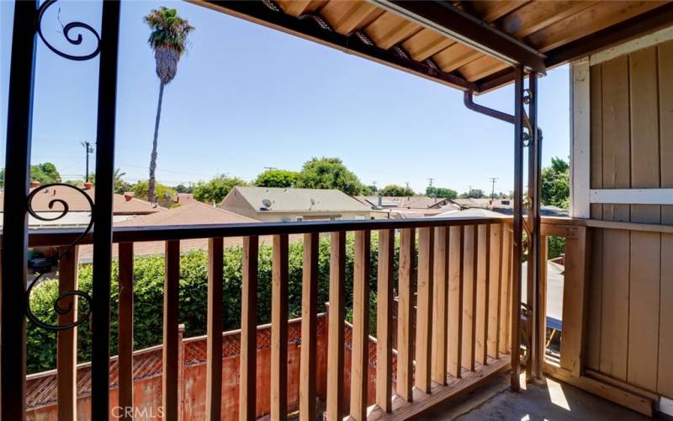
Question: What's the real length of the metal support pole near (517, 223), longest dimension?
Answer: About 220.4 centimetres

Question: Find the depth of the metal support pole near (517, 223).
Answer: About 260.9 centimetres

